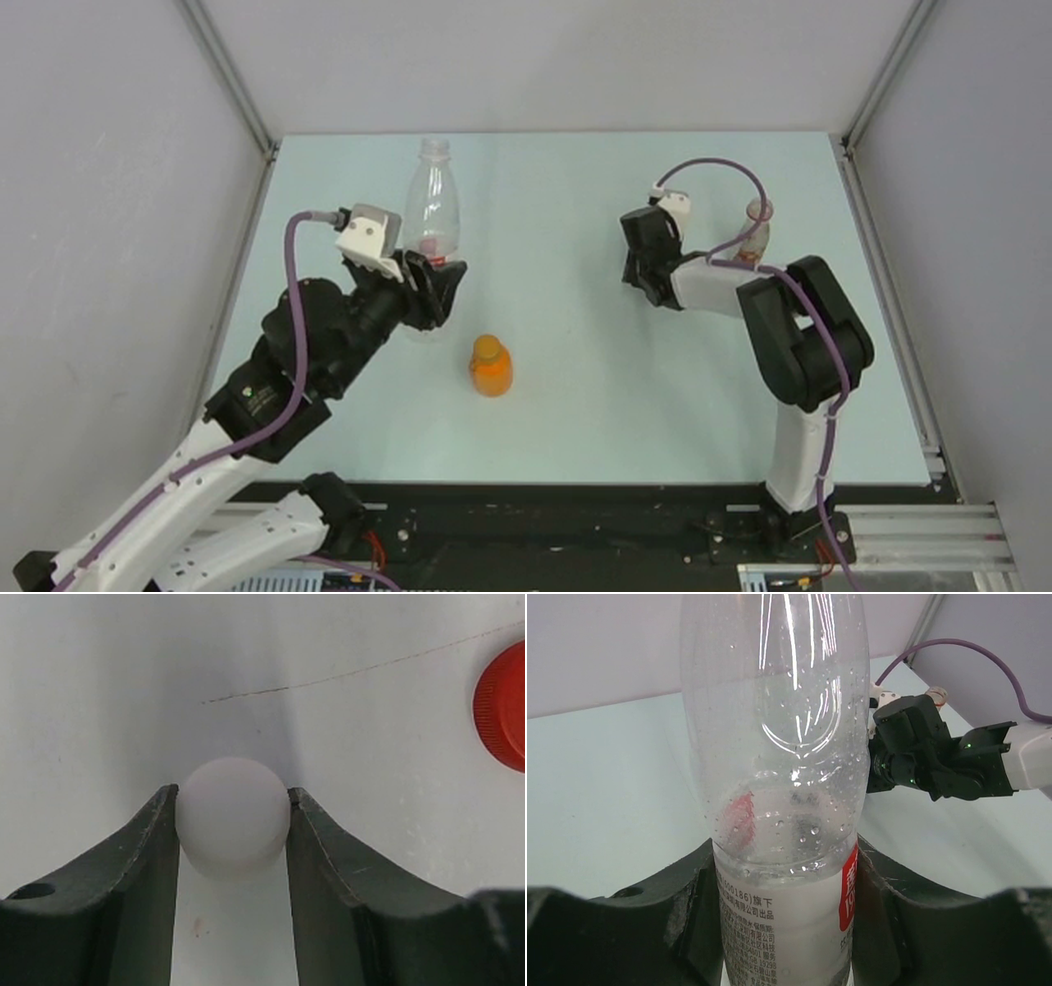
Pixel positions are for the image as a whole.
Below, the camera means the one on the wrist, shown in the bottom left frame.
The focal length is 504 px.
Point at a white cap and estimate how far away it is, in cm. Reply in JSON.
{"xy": [233, 813], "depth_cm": 13.7}
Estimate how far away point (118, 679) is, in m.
0.155
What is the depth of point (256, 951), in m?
0.154
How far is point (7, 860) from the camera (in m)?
0.160
